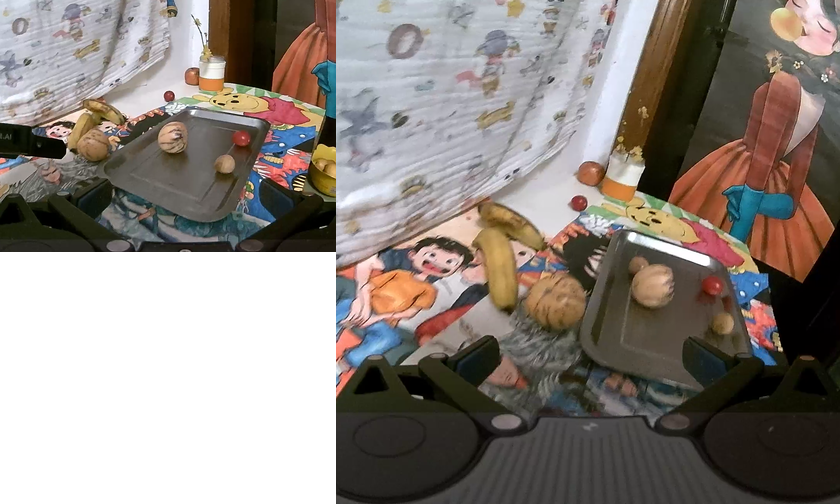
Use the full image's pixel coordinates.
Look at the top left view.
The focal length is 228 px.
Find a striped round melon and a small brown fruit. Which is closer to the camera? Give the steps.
Striped round melon: pixel (173, 136), depth ≈ 36.8 cm
Small brown fruit: pixel (225, 164), depth ≈ 31.8 cm
Comparison: 31.8 < 36.8
Closer to the camera: small brown fruit
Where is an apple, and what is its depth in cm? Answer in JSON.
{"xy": [192, 75], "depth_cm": 75.8}
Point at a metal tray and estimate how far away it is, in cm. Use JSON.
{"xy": [152, 174], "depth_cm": 33.1}
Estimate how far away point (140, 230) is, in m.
0.236
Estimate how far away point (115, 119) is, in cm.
48.4
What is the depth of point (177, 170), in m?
0.342
